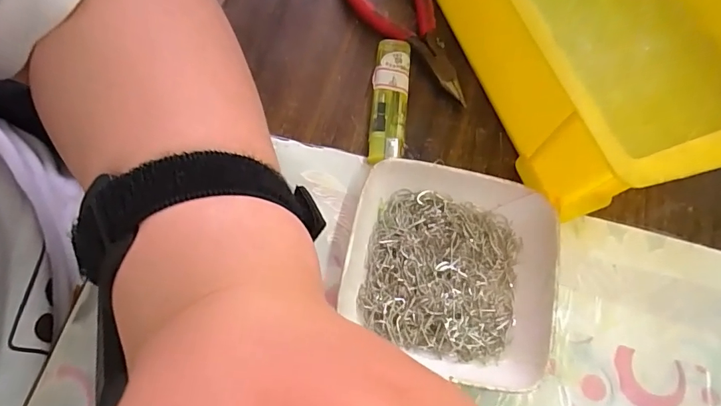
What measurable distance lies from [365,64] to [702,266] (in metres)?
0.215

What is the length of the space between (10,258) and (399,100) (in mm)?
223

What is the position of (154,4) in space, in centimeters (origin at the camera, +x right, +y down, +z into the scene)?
(-8.7, -8.4, 18.9)

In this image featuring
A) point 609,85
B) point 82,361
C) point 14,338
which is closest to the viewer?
point 82,361

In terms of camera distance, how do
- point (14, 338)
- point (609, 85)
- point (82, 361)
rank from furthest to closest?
point (609, 85)
point (14, 338)
point (82, 361)

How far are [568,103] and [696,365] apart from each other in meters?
0.148

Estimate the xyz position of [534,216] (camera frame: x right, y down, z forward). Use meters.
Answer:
(0.087, 0.006, 0.229)

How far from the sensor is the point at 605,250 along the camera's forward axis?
9.57 inches

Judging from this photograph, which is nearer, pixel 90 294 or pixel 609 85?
pixel 90 294

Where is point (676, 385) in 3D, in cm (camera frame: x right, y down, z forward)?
(15.3, 8.8, 22.3)

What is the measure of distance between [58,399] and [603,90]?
32.6cm

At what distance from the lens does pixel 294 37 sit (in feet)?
0.925

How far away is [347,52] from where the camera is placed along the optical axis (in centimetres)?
27.8

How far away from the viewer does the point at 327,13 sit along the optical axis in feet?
0.944

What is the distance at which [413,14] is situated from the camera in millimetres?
285

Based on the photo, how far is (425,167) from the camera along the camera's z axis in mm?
227

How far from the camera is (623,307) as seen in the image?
0.769 ft

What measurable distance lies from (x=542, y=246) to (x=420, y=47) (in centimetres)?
13.3

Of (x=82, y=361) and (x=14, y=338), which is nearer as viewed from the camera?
(x=82, y=361)

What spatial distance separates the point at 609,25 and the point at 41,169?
1.274ft

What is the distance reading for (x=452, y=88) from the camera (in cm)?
26.3

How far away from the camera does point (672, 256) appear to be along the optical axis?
24.6cm
